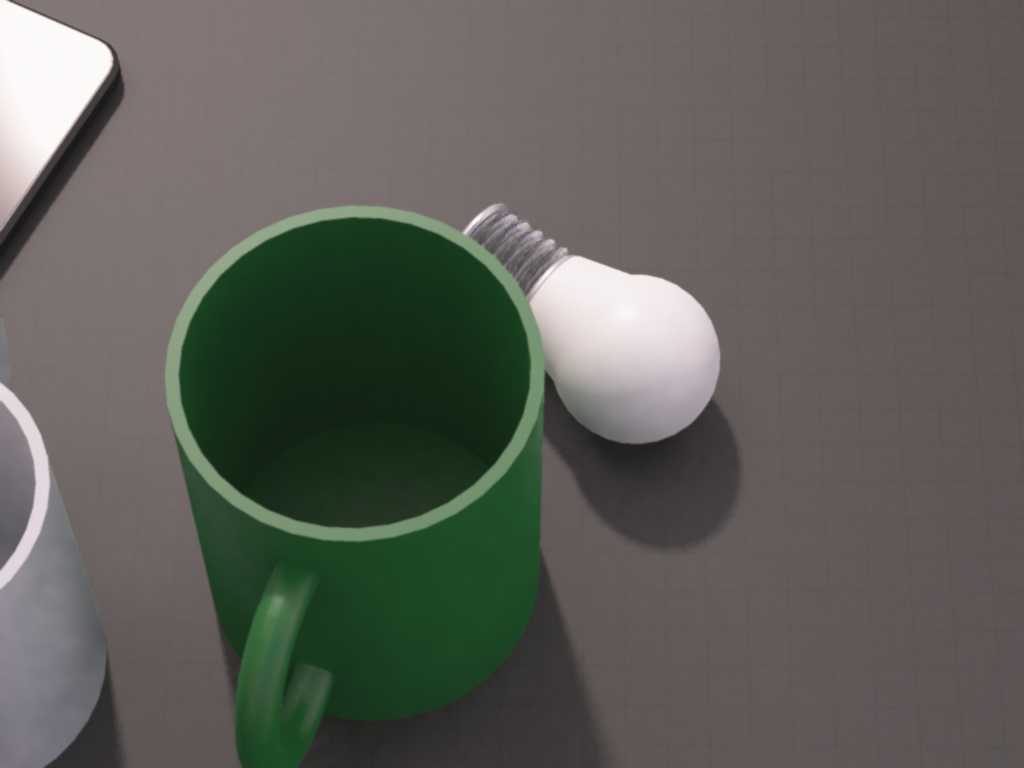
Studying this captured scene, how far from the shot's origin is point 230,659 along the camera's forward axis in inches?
27.47

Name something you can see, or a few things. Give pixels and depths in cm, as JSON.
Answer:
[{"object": "bulb", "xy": [608, 334], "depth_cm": 69.4}]

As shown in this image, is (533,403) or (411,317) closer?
(533,403)

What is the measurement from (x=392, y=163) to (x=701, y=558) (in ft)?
0.467

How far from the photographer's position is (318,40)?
78.4 centimetres

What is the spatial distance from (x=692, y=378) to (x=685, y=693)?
0.255ft

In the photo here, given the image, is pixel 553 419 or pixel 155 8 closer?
pixel 553 419

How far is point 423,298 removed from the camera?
66.1 centimetres

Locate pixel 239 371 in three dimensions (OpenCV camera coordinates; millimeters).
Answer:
(-65, -3, 668)

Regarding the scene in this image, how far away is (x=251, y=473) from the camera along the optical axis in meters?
0.713

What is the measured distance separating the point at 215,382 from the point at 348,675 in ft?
0.250

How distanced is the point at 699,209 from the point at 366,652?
6.88 inches

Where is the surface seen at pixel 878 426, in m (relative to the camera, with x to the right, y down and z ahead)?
(0.095, 0.011, 0.728)

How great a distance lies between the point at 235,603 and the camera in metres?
0.659

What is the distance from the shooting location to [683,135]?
0.769 meters

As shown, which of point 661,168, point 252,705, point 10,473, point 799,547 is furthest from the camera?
point 661,168

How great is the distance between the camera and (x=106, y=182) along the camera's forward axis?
2.501ft

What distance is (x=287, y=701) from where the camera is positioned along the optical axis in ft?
2.174
